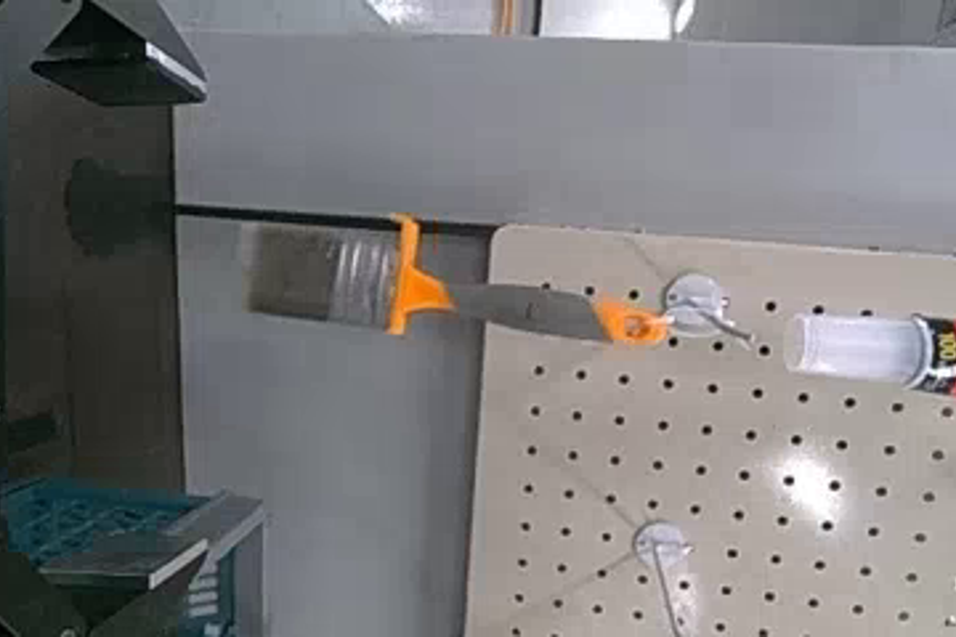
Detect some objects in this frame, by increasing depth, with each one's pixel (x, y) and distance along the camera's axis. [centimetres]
1. orange gray paintbrush: [354, 277]; 31.0 cm
2. metal pegboard hook: [694, 306]; 37.2 cm
3. metal pegboard hook: [659, 545]; 40.0 cm

